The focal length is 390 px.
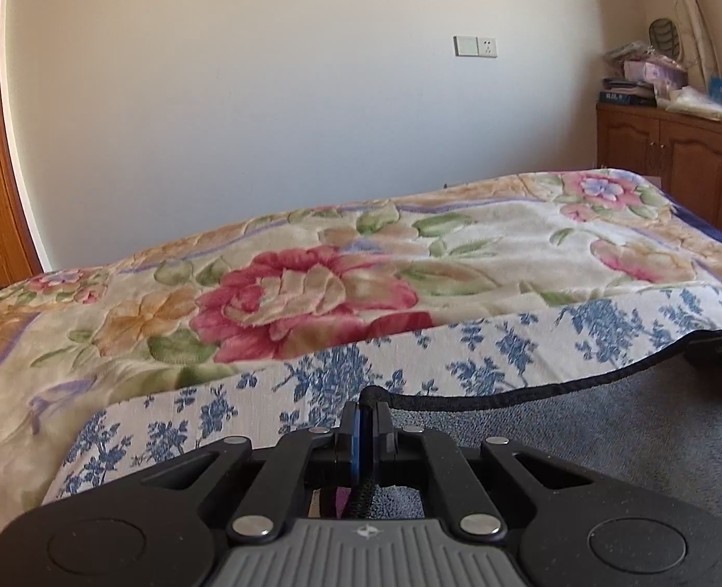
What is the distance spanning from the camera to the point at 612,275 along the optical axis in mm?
390

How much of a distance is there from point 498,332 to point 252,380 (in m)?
0.191

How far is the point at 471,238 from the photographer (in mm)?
532

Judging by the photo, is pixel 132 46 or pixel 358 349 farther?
pixel 132 46

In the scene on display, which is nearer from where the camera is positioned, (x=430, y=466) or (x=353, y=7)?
(x=430, y=466)

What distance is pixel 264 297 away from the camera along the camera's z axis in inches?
17.63

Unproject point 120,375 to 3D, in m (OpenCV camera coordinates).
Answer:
(-0.242, 0.077, 0.326)

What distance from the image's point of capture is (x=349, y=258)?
20.07 inches

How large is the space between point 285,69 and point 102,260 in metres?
1.051

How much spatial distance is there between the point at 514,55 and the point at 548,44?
185 millimetres

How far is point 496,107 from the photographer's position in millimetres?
1312

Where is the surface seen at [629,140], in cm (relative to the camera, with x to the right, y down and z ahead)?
(107.3, -64.6, 119.4)

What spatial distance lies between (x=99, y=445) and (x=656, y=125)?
168.2 centimetres

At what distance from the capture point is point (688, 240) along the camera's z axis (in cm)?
45.6

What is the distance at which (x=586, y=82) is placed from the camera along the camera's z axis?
1274mm

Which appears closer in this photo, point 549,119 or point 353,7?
point 353,7

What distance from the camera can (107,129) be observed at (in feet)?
3.722

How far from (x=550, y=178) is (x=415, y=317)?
1.816 ft

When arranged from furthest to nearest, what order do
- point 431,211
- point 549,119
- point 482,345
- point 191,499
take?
point 549,119 > point 431,211 > point 482,345 > point 191,499

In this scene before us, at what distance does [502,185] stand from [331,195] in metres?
0.826

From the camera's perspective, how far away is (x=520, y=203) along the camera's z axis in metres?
0.604

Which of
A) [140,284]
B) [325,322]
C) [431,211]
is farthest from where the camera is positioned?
[431,211]

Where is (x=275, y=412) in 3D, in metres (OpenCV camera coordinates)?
(-0.058, 0.079, 0.246)
